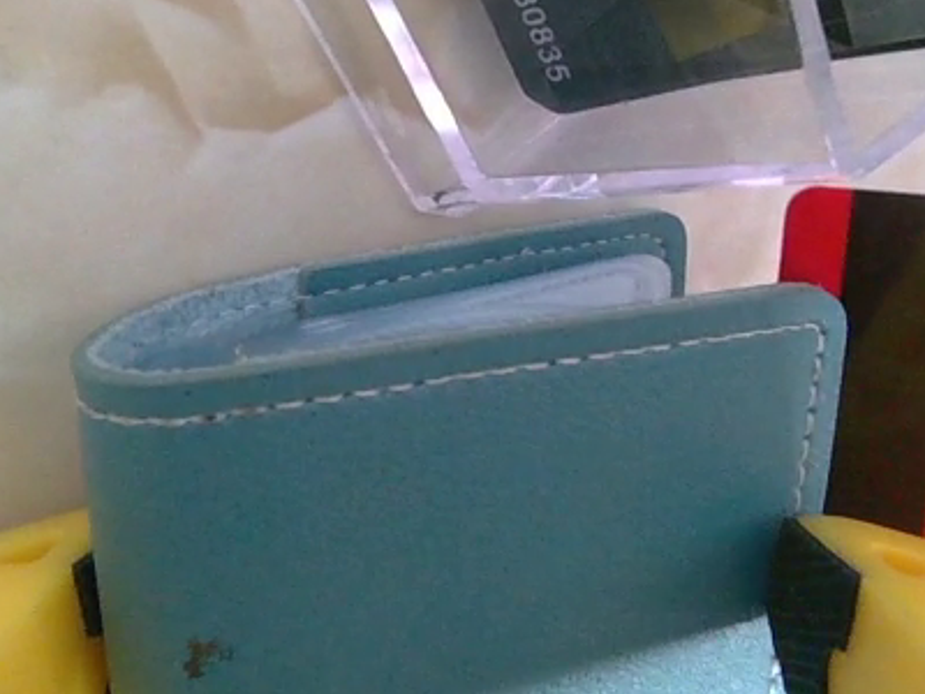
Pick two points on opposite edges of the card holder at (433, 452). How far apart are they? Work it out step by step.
True span: about 6.5 cm
Opposite edges: (91, 493), (824, 493)
Span in the image = 824 - 91 = 733 px
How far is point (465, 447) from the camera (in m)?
0.074
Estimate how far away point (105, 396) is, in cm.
6.5
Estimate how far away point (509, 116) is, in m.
0.112
